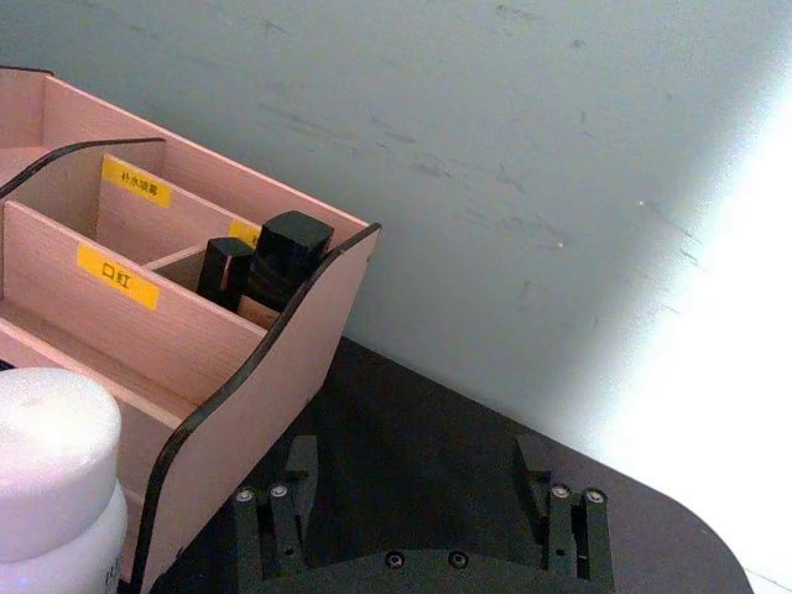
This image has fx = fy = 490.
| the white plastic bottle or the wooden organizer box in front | The white plastic bottle. |
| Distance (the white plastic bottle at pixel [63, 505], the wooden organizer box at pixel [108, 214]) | 25.5 centimetres. |
